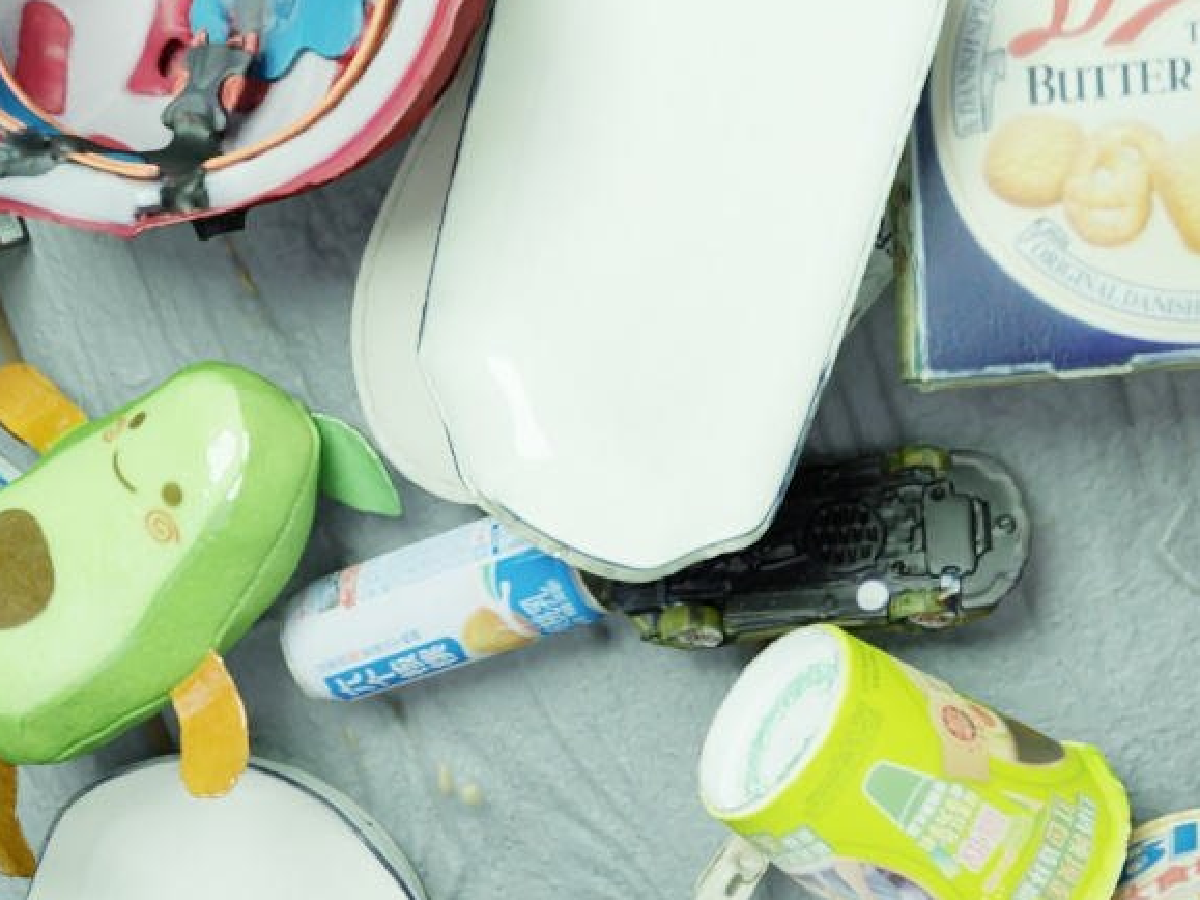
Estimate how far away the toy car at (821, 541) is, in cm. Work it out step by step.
Edge pixels: (587, 580), (1029, 541)
Actual span ≈ 16.8 cm
Apparent span = √((1029 − 587)² + (580 − 541)²) = 444 px
Focal length ≈ 1900 px
Distance from the camera = focal length × actual span ÷ apparent span = 1900 × 16.8 ÷ 444 = 71.9 cm
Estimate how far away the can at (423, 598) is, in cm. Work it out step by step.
Edge pixels: (285, 667), (576, 570)
Actual span ≈ 12.4 cm
Apparent span = √((576 − 285)² + (667 − 570)²) = 307 px
Distance from the camera = focal length × actual span ÷ apparent span = 1900 × 12.4 ÷ 307 = 76.7 cm
